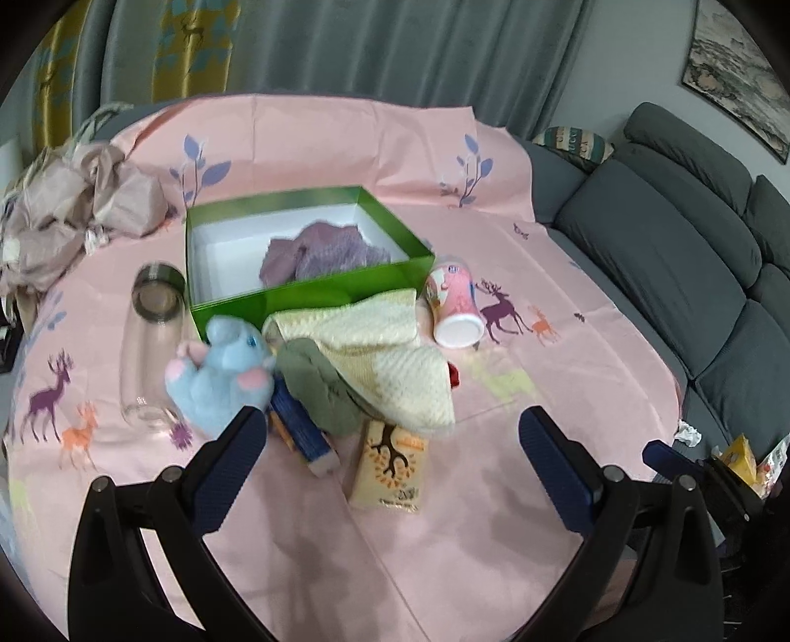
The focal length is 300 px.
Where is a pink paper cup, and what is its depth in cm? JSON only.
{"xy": [454, 306], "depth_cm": 32.7}
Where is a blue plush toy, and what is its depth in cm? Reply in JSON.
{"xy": [222, 371], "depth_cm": 19.9}
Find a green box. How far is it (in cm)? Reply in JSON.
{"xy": [316, 297], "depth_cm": 28.9}
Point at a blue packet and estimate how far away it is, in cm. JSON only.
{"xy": [301, 425], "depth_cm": 19.6}
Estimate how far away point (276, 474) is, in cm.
20.7
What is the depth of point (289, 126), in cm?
44.4
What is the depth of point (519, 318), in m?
0.42
